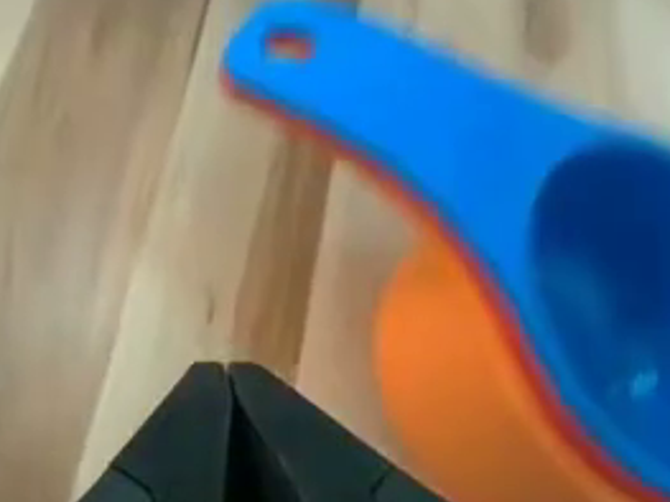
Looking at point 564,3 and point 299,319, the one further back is point 564,3.
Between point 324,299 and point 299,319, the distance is 0.4 inches.
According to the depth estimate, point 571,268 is 8.1 inches from the camera.
